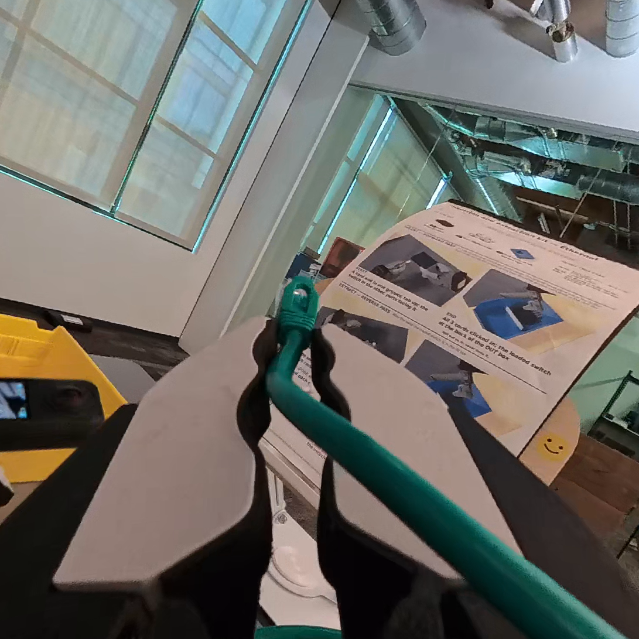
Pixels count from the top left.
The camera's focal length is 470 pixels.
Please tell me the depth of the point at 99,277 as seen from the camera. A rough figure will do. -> 10ft
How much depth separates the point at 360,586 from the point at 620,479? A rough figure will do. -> 7ft
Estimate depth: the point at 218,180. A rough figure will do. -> 12ft
